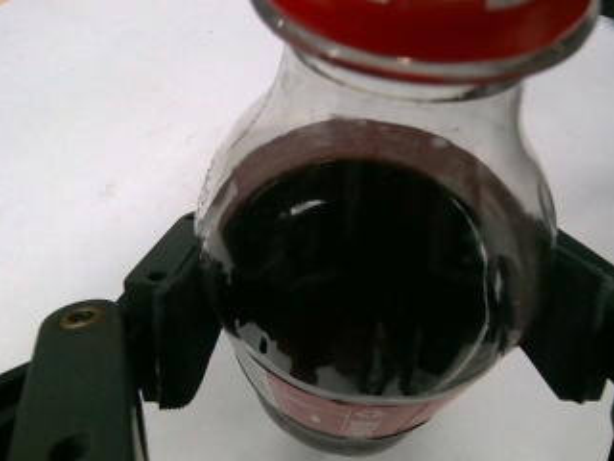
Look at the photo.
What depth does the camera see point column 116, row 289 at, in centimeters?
Point column 116, row 289 sits 20.6 cm from the camera.

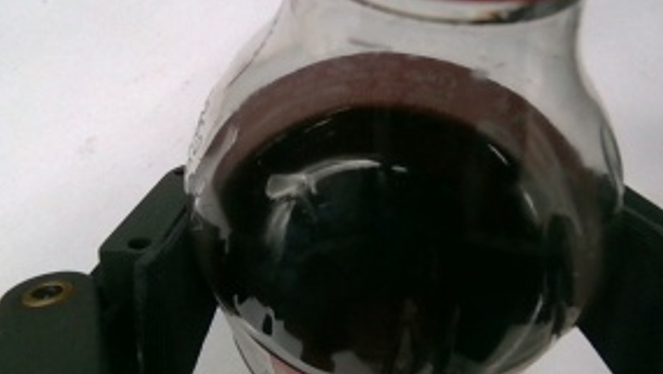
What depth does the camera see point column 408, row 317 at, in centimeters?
Point column 408, row 317 sits 6.9 cm from the camera.

